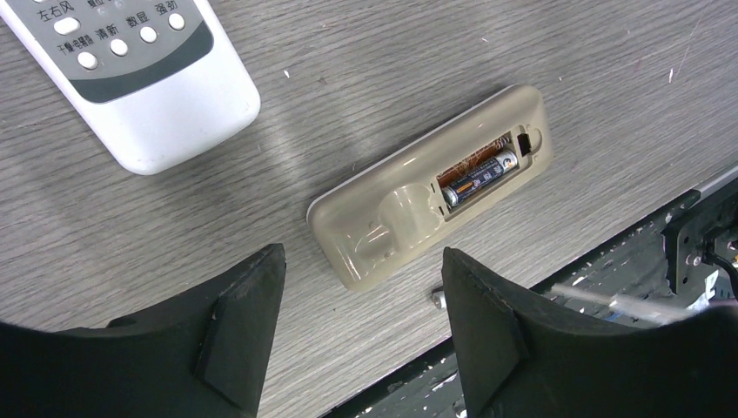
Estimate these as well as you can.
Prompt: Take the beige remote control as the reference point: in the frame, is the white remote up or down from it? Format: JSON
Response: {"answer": "up"}

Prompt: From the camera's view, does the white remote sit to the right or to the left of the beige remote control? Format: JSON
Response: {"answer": "left"}

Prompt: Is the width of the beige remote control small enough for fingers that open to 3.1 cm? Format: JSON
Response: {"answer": false}

